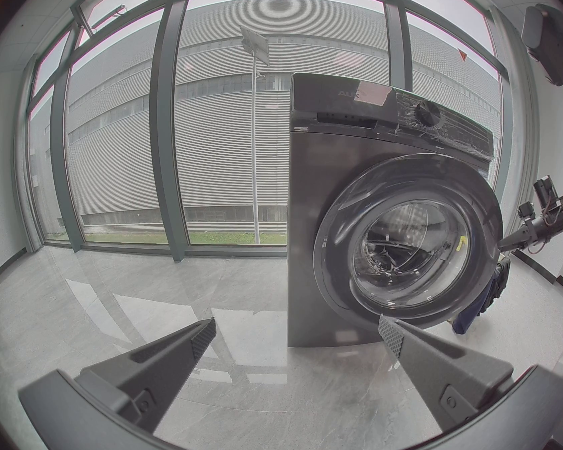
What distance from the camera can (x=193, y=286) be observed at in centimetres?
92.0

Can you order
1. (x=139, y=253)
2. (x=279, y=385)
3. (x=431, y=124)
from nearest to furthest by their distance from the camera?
1. (x=431, y=124)
2. (x=279, y=385)
3. (x=139, y=253)

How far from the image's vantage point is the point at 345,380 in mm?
443

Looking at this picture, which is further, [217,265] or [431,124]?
[217,265]

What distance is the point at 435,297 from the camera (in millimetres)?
394

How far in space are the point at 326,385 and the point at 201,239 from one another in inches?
47.46

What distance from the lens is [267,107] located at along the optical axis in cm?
92.8

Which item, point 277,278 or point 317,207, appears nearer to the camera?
point 317,207

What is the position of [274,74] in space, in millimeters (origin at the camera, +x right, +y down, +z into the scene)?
(-56, -895, 846)

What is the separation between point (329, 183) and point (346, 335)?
0.536m

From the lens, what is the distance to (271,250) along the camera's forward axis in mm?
1214

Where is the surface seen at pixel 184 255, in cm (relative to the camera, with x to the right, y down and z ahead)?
(-73.3, 22.3, 121.1)

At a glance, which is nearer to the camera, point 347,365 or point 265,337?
point 347,365

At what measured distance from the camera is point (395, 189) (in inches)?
12.67

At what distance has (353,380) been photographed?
43.8 cm

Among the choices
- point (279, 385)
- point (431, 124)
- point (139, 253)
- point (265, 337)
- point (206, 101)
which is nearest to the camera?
point (431, 124)

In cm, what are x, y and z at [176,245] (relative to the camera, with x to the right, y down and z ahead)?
(-74.2, 13.6, 112.4)

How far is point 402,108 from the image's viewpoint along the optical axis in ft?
0.884

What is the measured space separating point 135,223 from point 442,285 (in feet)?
6.201

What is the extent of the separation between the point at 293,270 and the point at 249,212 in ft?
2.681

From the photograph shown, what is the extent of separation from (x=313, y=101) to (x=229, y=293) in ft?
2.991

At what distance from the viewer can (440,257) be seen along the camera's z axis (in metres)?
0.379

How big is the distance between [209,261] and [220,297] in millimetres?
389
